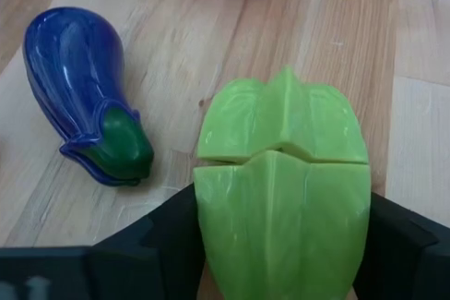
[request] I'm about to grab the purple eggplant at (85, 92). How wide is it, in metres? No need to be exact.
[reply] 0.03
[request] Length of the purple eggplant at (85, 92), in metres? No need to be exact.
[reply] 0.07
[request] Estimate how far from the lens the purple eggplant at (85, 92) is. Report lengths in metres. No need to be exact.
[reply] 0.10
